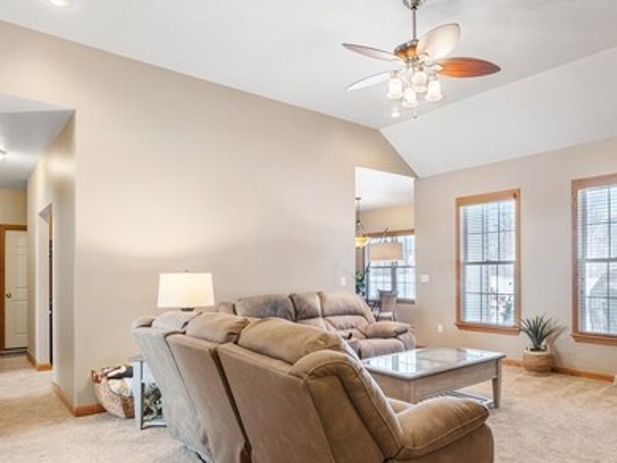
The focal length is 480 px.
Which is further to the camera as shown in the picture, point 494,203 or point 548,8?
point 494,203

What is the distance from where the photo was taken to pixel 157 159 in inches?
190

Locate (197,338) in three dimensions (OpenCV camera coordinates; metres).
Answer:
(-0.55, 0.55, 2.47)

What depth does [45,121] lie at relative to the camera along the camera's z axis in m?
4.87

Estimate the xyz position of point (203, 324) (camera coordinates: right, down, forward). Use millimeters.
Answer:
(-516, 477, 2482)

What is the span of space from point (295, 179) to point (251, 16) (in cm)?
218

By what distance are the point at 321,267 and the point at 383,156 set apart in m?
1.96

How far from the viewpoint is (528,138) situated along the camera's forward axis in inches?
225

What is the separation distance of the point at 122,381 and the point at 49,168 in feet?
9.27

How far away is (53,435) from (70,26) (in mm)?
3204

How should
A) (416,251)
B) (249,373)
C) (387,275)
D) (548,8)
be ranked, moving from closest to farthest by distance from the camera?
(249,373), (548,8), (416,251), (387,275)

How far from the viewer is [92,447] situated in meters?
3.48

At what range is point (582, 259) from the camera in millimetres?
5306

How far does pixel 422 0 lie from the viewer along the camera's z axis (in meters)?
3.50

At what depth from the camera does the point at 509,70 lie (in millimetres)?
4666

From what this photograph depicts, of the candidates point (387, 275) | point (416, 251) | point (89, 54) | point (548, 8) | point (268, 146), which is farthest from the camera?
point (387, 275)

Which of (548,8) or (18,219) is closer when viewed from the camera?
(548,8)

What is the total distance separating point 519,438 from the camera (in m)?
3.25

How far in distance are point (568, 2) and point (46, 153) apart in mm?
5500

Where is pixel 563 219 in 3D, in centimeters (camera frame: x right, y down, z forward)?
(309, -14, 551)

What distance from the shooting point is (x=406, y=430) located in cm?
173

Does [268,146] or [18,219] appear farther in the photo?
[18,219]

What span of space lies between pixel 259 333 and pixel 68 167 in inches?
135
